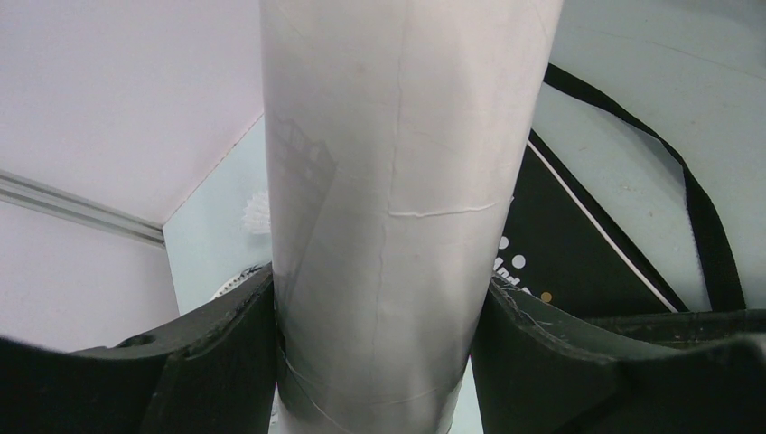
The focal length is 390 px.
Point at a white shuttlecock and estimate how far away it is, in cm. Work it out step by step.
Location: (256, 221)
Opposite edges: (254, 194), (257, 235)
Span in the image = sqrt((257 - 254)^2 + (235 - 194)^2) = 41 px
Physical span ≈ 5.5 cm
Depth = focal length * physical span / span in the image = 390 * 5.5 / 41 = 52.3 cm
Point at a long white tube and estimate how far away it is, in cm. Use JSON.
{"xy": [403, 79], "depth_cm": 6.3}
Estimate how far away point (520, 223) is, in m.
0.357
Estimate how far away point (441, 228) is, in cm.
7.6
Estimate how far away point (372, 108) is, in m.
0.065
